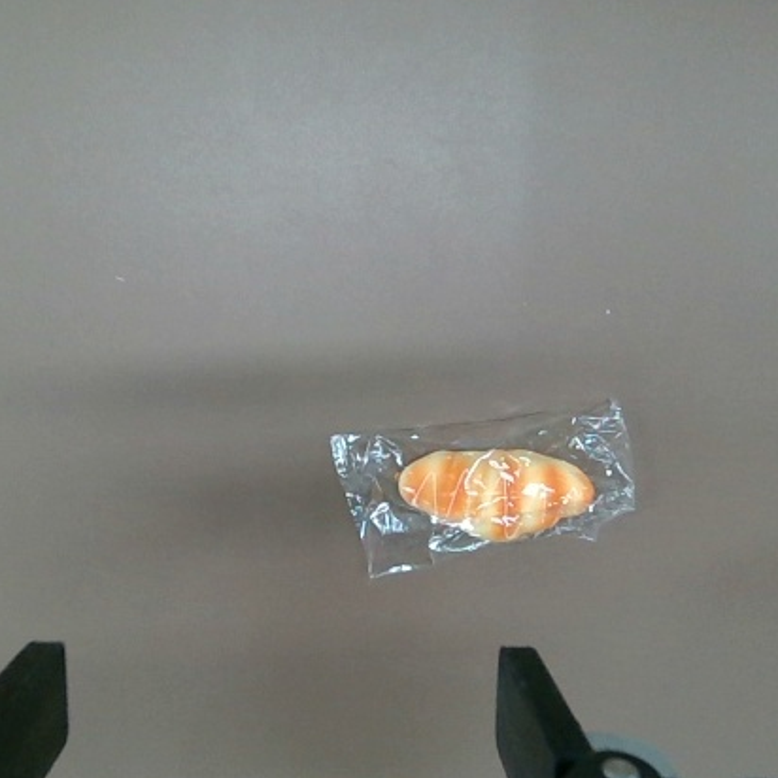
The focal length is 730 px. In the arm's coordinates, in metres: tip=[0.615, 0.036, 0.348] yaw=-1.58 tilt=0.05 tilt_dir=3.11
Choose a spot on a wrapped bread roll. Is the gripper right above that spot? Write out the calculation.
Wrapped bread roll: at (493, 493)
Where the gripper would land: (309, 355)
Error right in the picture ≈ 0.121 m
Error up in the picture ≈ -0.087 m
Picture right, in the arm's axes = (cos(yaw), sin(yaw)) = (cos(-1.58), sin(-1.58)) = (-0.009, -1.000)
Picture up, in the arm's axes = (-sin(yaw), cos(yaw)) = (1.000, -0.009)
Move = error right × picture right + error up × picture up = 0.121 × (-0.009, -1.000) + (-0.087) × (1.000, -0.009) = (-0.088, -0.120) m
Goal = tip + move = (0.615, 0.036) + (-0.088, -0.120) = (0.527, -0.084) m
Length of the move = √((-0.088)² + (-0.120)²) = 0.149 m
Lined up (within 0.02 m)? 0.149 ≥ 0.02, so no
